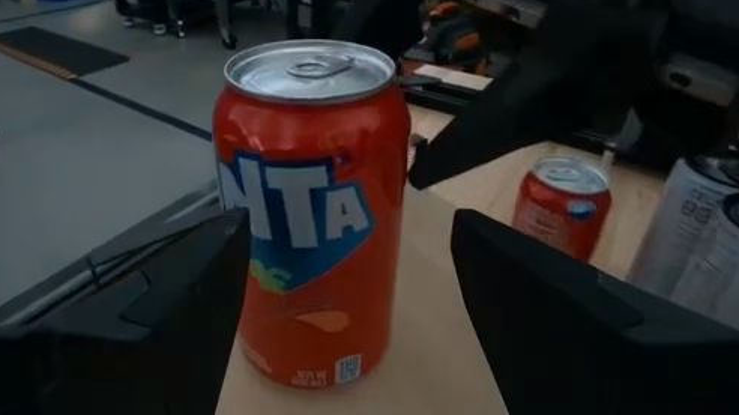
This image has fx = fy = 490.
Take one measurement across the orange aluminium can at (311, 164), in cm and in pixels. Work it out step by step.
Physical size ≈ 13.1 cm
Endpoints: (311, 41), (311, 387)
Size in the image = 387 − 41 = 346 px
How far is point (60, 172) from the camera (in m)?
2.173
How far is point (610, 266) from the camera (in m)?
0.462
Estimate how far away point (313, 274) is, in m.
0.159
